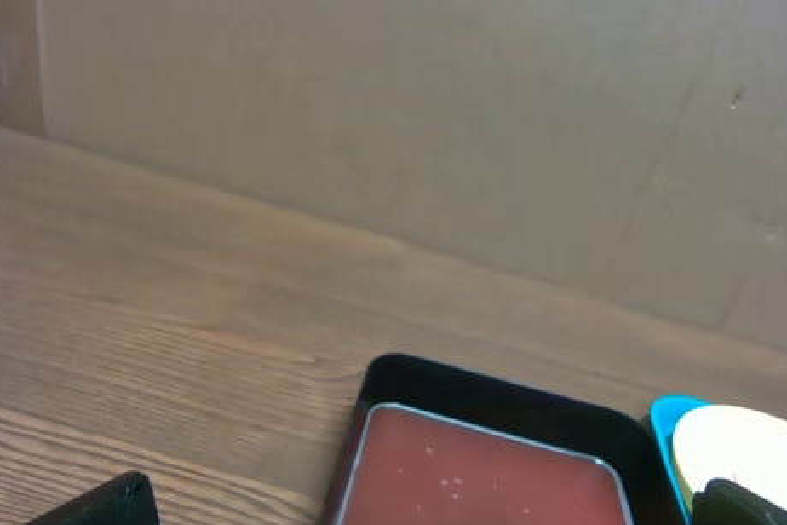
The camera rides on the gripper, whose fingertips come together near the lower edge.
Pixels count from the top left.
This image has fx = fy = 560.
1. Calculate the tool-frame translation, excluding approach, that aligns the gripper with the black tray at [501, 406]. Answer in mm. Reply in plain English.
In the gripper's own frame, pointing the fingers straight at the black tray at [501, 406] calls for a shift of 50mm right and 145mm down.
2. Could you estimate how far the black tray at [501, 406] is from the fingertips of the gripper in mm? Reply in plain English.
The separation between the fingertips and the black tray measures 274mm.
